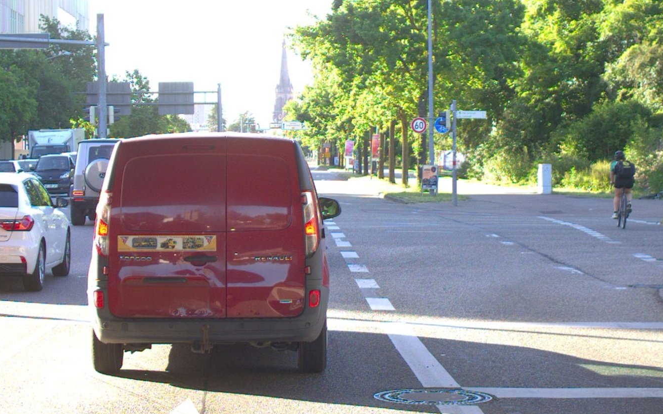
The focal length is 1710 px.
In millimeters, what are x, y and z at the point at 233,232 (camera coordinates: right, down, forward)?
(-676, 177, 11836)

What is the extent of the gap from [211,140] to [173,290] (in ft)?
3.53

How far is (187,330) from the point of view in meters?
11.8

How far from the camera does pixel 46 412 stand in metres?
10.7

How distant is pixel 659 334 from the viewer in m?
15.9

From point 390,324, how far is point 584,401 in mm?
5371

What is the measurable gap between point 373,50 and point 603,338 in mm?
56629

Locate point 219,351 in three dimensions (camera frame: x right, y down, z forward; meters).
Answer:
(-0.77, 0.99, 11.75)

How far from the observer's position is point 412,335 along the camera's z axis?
15.6 metres

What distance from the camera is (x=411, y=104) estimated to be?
79.0 meters

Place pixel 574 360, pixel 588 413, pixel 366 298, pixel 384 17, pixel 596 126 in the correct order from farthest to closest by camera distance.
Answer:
pixel 596 126
pixel 384 17
pixel 366 298
pixel 574 360
pixel 588 413

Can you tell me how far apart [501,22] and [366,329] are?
50.6 meters

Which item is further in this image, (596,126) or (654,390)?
(596,126)

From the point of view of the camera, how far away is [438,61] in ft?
223

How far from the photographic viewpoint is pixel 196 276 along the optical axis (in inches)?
466

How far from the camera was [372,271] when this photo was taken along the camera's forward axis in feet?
80.0

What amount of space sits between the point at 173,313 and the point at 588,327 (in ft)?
19.0

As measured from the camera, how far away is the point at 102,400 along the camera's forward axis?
1127cm

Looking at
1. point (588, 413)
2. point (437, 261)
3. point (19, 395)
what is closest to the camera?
point (588, 413)

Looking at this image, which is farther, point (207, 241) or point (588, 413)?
point (207, 241)

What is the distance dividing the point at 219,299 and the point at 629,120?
6210 cm

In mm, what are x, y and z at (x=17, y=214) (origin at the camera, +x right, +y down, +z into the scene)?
(-3611, 91, 19539)

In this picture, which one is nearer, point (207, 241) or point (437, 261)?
point (207, 241)
